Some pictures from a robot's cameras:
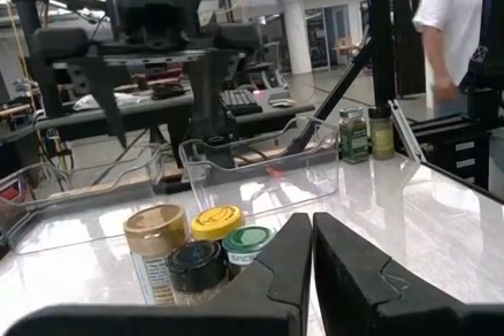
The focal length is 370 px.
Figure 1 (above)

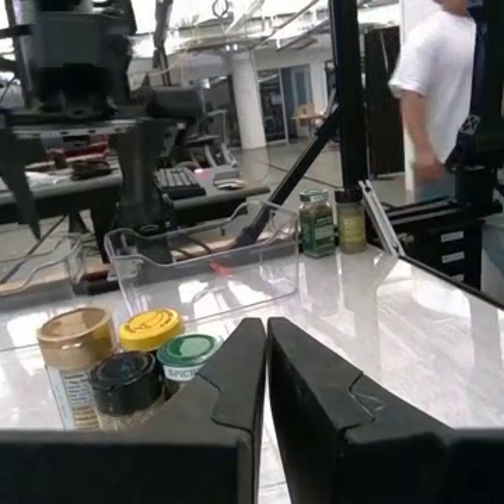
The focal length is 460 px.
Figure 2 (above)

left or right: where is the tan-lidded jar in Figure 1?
left

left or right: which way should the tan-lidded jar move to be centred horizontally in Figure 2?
right

